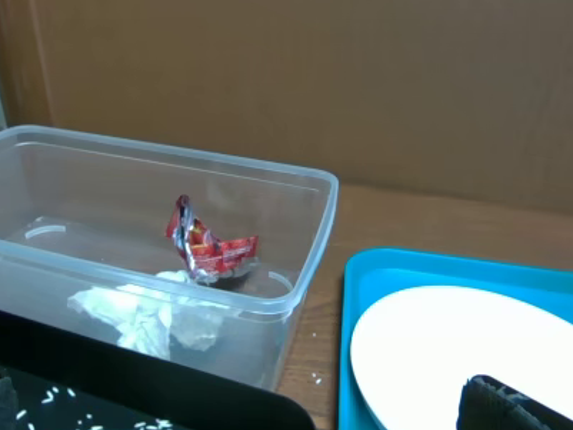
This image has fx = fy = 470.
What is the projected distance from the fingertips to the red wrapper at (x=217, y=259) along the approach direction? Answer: I'd say 22.8cm.
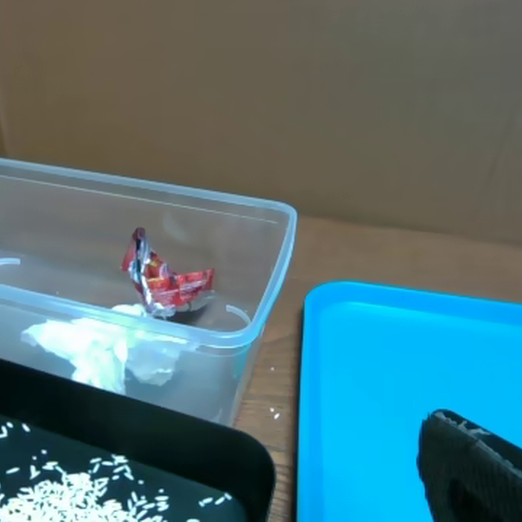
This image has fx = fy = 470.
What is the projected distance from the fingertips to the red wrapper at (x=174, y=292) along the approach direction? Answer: I'd say 22.8cm.
